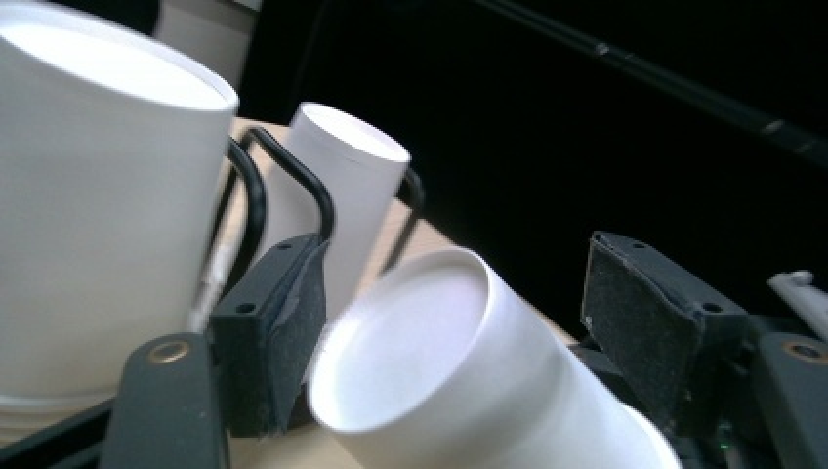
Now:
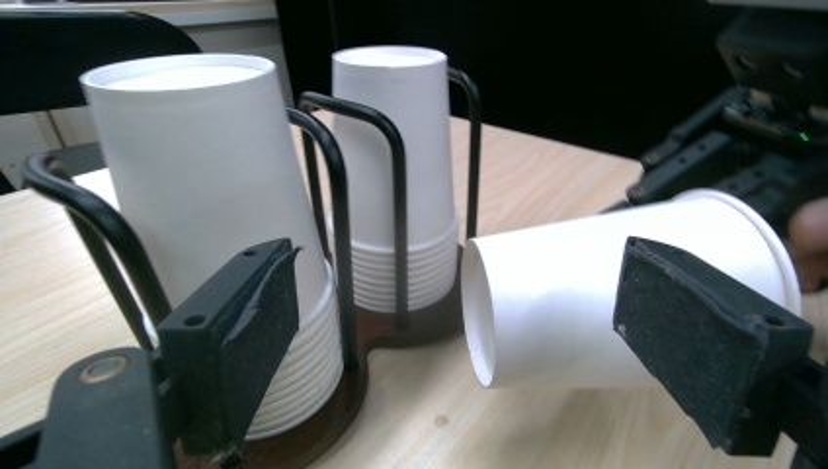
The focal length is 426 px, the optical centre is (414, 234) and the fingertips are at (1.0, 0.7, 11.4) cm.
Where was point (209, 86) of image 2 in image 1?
[159, 102]
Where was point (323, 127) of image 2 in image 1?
[258, 177]
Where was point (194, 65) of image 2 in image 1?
[145, 50]
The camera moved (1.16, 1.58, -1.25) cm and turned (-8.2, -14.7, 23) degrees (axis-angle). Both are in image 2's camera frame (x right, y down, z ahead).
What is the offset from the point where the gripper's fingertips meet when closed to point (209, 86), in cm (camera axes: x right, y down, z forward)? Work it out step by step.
In image 1: (159, 102)
Lens distortion: small
Corrected for the turn = (159, 102) rotated by (8.2, 14.7, -23) degrees = (243, 137)
Shift in y = 137 − 86 = 51 px
Pixels from centre = 137 − 234 = -97 px
Depth = (focal length × move down − pixels from centre × move ahead) ÷ shift = (426 × 1.58 − (-97) × (-1.25)) ÷ 51 = (673.08 − 121.25) ÷ 51 = 551.83 ÷ 51 = 10.8 cm
Right of the camera = (x − centre x) × depth ÷ focal length = (209 − 414) × 10.8 ÷ 426 = -5.2 cm
Down from the camera = (y − centre y) × depth ÷ focal length = (86 − 234) × 10.8 ÷ 426 = -3.8 cm
Offset = (right, down, depth) − fingertips = (-5.2, -3.8, 10.8) − (1.0, 0.7, 11.4) = (-6.2, -4.5, -0.6) cm
Between the fingers? no
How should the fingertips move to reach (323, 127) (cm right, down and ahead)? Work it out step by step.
In image 1: (258, 177)
Lens distortion: small
Corrected for the turn = (258, 177) rotated by (8.2, 14.7, -23) degrees = (348, 163)
Shift in y = 163 − 127 = 36 px
Pixels from centre = 163 − 234 = -71 px
Depth = (focal length × move down − pixels from centre × move ahead) ÷ shift = (426 × 1.58 − (-71) × (-1.25)) ÷ 36 = (673.08 − 88.75) ÷ 36 = 584.33 ÷ 36 = 16.2 cm
Right of the camera = (x − centre x) × depth ÷ focal length = (323 − 414) × 16.2 ÷ 426 = -3.5 cm
Down from the camera = (y − centre y) × depth ÷ focal length = (127 − 234) × 16.2 ÷ 426 = -4.1 cm
Offset = (right, down, depth) − fingertips = (-3.5, -4.1, 16.2) − (1.0, 0.7, 11.4) = (-4.5, -4.8, 4.8) cm
Between the fingers? no
